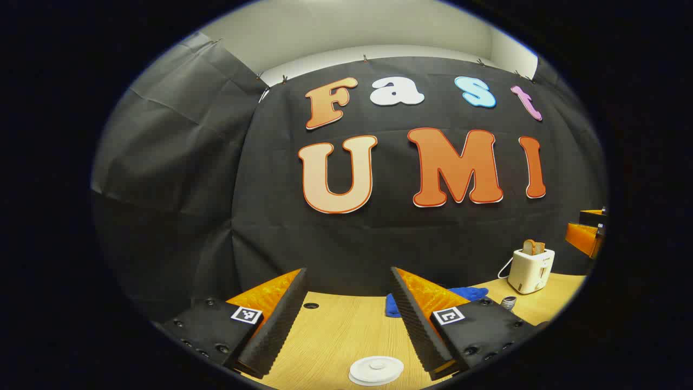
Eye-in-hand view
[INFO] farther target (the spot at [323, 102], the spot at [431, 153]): The spot at [323, 102].
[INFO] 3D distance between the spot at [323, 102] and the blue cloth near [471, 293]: 110.6 cm.
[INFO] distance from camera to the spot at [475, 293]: 38.5 cm.
